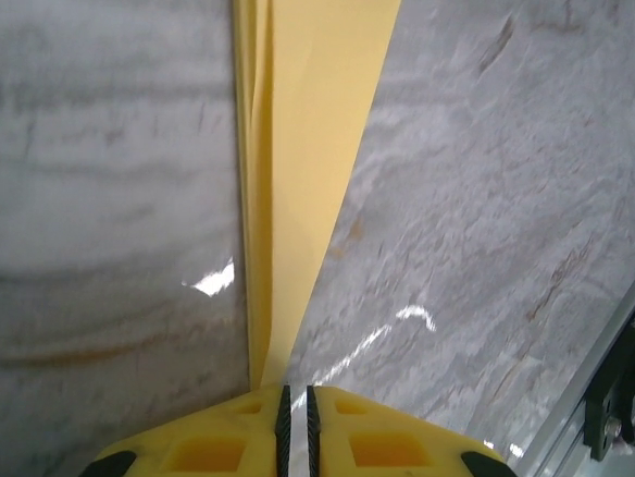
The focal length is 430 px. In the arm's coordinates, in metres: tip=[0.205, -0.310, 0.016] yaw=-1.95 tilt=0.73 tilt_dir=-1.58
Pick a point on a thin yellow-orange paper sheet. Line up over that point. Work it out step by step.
Thin yellow-orange paper sheet: at (310, 44)
Where the gripper would land: (283, 399)
Offset right in the picture ≈ 0.005 m
Offset up in the picture ≈ 0.075 m
Picture right, in the arm's axes = (cos(yaw), sin(yaw)) = (cos(-1.95), sin(-1.95)) = (-0.370, -0.929)
Picture up, in the arm's axes = (-sin(yaw), cos(yaw)) = (0.929, -0.370)
Move = offset right × picture right + offset up × picture up = 0.005 × (-0.370, -0.929) + 0.075 × (0.929, -0.370) = (0.068, -0.032) m
Target = tip + move = (0.205, -0.310) + (0.068, -0.032) = (0.273, -0.342) m
Distance to move = √(0.068² + (-0.032)²) = 0.075 m
Lined up already (within 0.02 m)? 0.075 ≥ 0.02, so no
